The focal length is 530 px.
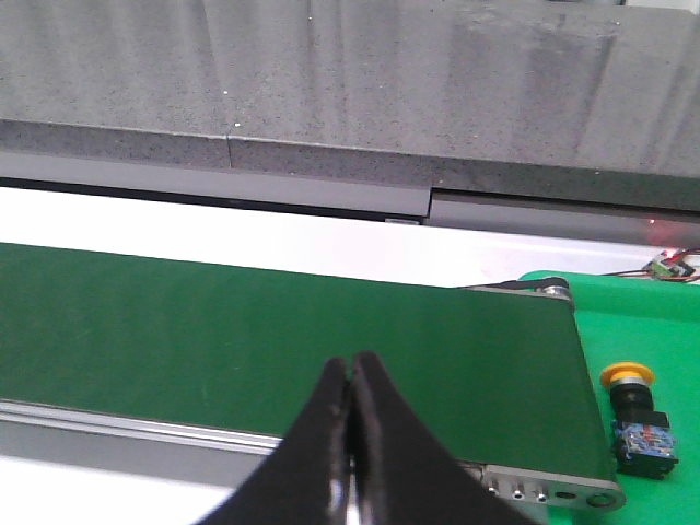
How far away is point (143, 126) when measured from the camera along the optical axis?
578 millimetres

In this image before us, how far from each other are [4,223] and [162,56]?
30.1 centimetres

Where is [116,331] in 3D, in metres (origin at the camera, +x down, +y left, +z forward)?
(0.059, 0.174, 0.395)

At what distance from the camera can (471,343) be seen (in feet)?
1.270

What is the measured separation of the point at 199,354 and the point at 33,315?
13.8 cm

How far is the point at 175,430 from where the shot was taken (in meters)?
0.343

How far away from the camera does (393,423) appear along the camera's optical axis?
8.4 centimetres

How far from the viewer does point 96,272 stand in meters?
0.442

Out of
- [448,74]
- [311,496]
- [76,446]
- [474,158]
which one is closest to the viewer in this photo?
[311,496]

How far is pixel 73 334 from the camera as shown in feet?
1.291

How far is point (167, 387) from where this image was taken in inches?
14.11

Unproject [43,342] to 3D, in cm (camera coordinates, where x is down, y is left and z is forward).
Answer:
(6.6, 22.3, 38.7)

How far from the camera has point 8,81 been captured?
0.664 meters

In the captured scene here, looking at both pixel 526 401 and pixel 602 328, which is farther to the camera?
pixel 602 328

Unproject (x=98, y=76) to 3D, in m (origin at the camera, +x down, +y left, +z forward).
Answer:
(-0.221, 0.321, 0.680)

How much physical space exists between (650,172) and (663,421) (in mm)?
250

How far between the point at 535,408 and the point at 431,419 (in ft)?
0.225

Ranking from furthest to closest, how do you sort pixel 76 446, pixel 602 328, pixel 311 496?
pixel 602 328, pixel 76 446, pixel 311 496

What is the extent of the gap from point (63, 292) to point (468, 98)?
1.580 ft

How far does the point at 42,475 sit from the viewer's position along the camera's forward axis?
15.16 inches

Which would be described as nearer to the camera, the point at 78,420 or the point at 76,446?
the point at 78,420

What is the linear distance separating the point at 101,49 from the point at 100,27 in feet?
0.328

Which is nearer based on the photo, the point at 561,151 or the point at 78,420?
the point at 78,420
